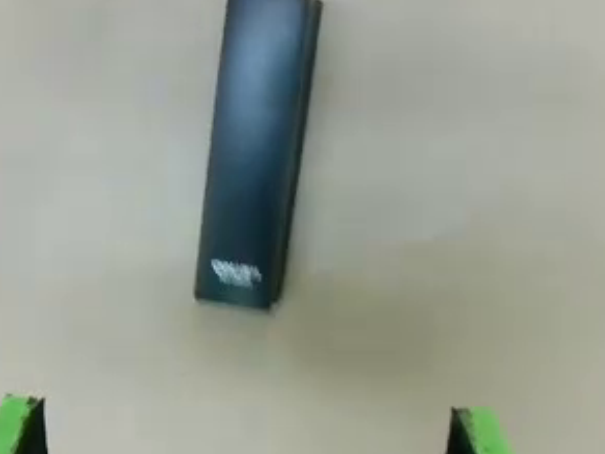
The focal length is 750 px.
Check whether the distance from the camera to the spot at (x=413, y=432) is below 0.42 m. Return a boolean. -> true
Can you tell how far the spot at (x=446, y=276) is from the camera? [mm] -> 296 mm
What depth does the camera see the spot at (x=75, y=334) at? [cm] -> 30.0 cm
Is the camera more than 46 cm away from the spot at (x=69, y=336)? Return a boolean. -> false
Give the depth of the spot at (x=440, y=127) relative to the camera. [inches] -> 11.5 in
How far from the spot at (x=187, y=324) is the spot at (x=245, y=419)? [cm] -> 4.6 cm
